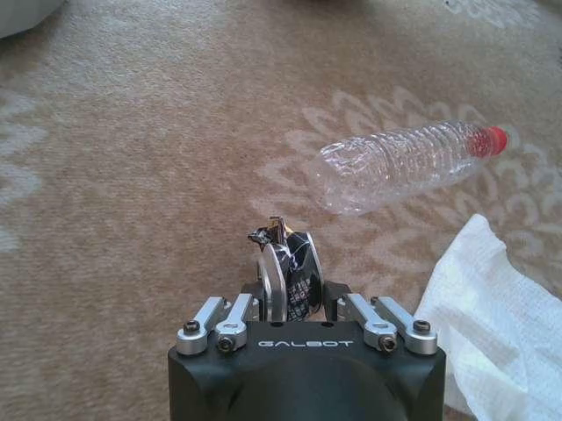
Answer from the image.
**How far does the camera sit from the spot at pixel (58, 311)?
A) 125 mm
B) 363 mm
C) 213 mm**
C)

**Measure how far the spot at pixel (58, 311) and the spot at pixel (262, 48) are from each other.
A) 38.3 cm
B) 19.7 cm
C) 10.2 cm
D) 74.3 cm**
A)

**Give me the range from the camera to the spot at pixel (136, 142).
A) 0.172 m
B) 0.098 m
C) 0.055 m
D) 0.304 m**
D)

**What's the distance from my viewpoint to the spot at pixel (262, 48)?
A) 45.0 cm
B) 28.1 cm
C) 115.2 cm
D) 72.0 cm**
A)

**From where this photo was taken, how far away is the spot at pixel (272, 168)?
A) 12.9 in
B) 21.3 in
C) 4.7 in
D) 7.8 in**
A)

